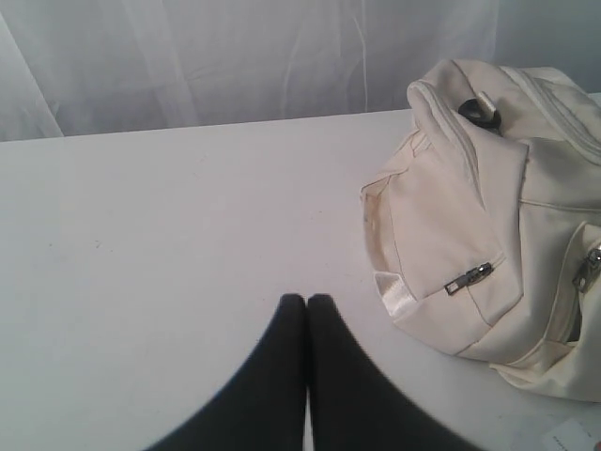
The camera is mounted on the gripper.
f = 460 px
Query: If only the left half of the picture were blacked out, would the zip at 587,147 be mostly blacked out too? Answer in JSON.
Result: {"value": "no"}
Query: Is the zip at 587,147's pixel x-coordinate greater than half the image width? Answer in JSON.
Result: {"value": "yes"}
